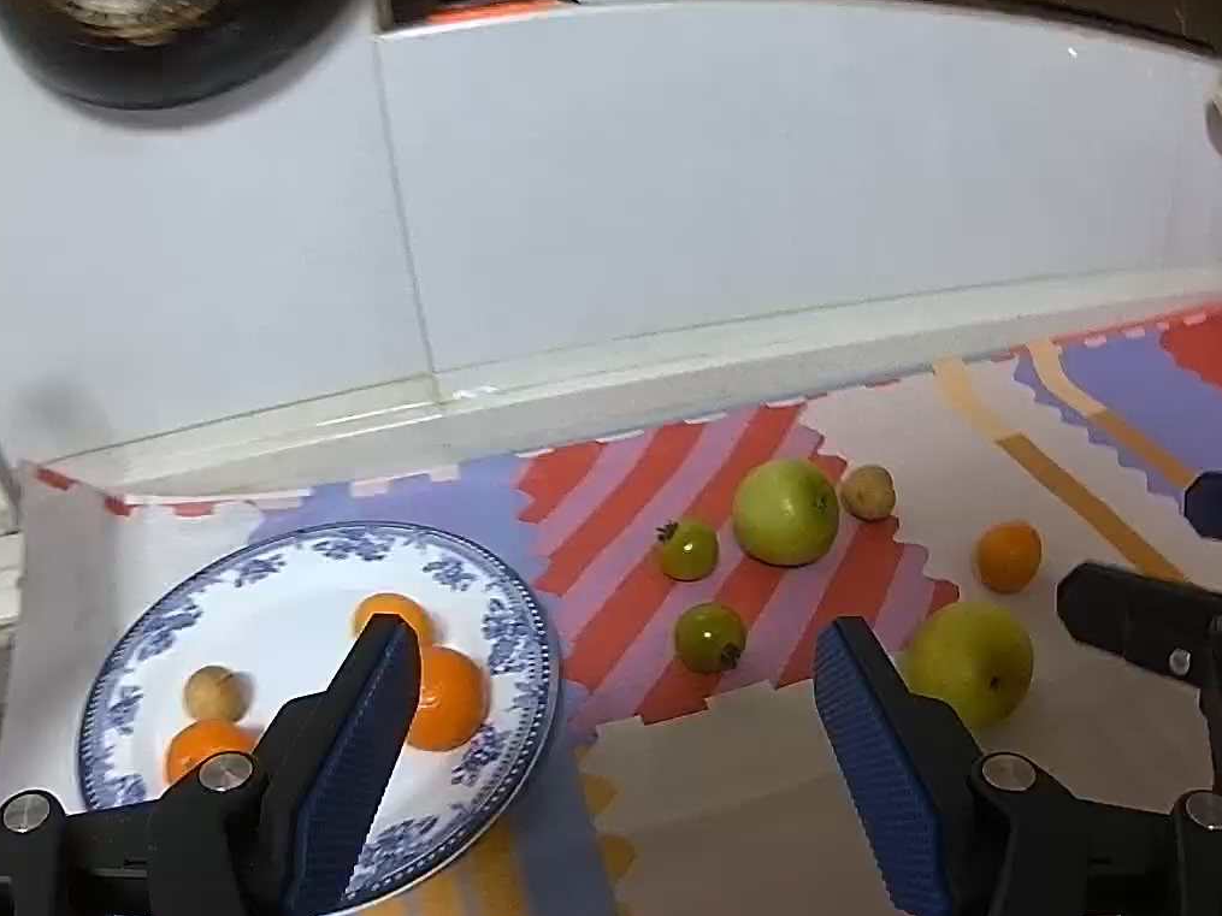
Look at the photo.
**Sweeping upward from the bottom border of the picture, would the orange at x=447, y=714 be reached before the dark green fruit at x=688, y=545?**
yes

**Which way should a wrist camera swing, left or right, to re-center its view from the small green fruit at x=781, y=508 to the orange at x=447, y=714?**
left

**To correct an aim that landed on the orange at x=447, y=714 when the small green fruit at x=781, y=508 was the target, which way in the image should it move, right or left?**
right

